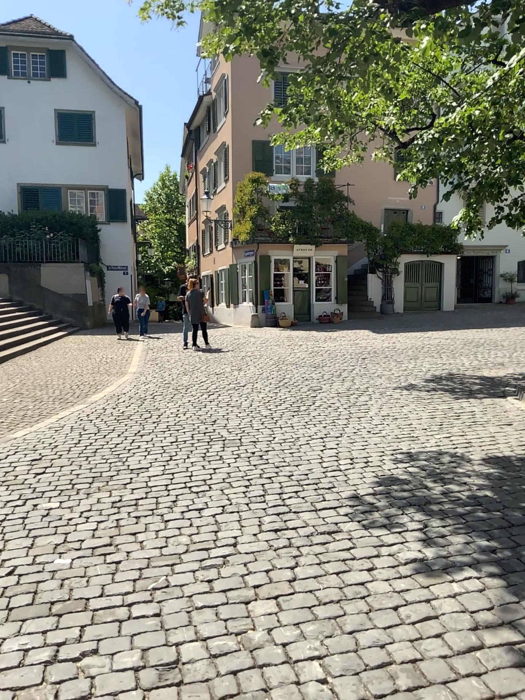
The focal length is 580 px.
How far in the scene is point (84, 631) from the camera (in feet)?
8.81

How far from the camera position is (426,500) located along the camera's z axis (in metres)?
4.06

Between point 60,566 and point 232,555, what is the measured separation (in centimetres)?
98

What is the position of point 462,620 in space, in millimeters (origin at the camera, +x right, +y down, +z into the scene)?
(926, 1273, 2715)

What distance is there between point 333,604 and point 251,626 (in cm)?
43

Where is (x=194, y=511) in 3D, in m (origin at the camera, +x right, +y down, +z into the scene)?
(-0.48, 1.14, 4.05)

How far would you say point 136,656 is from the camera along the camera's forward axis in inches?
98.6

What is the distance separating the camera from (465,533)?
3.60m

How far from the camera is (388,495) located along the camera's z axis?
417cm

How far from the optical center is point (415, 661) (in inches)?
95.7

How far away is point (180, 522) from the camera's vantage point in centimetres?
388

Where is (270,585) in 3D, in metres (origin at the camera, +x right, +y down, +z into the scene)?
(0.04, 1.24, 3.04)

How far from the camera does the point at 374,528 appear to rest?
371 cm

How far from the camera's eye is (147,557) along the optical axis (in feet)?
11.2
